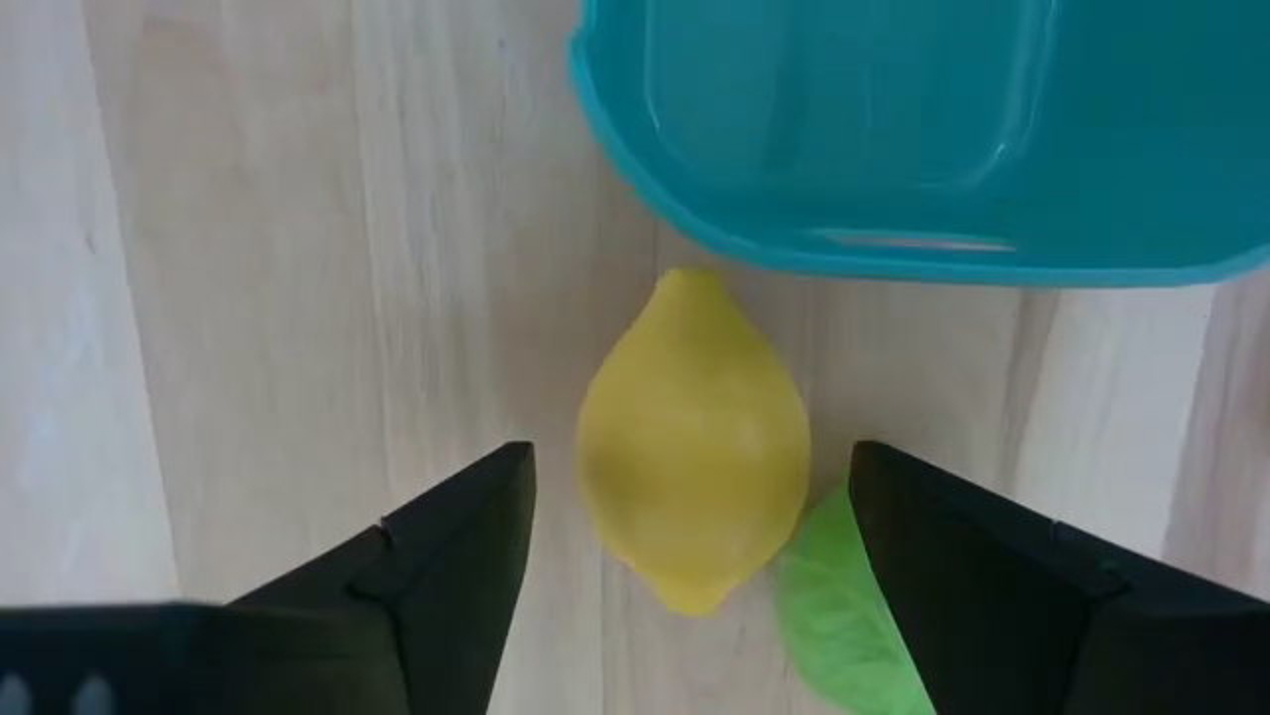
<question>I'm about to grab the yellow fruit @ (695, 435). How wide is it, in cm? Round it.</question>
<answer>About 5 cm, judging by the image.</answer>
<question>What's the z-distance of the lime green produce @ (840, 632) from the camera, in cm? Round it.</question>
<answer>Somewhere near 12 cm.</answer>
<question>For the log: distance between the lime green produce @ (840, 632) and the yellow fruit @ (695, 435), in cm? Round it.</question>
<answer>My estimate is 5 cm.</answer>
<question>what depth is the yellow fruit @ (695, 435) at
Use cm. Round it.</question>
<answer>Depth: 12 cm.</answer>
